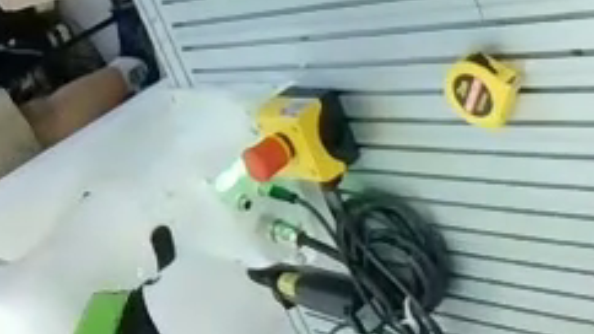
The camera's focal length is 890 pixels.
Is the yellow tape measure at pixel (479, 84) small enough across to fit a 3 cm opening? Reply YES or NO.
NO

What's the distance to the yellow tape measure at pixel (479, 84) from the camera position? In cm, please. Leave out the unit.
70.6

